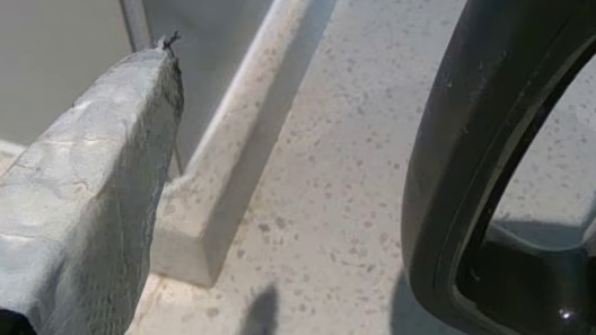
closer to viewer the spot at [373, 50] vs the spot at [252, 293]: the spot at [252, 293]
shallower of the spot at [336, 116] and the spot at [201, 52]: the spot at [201, 52]
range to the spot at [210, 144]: 28.7 centimeters
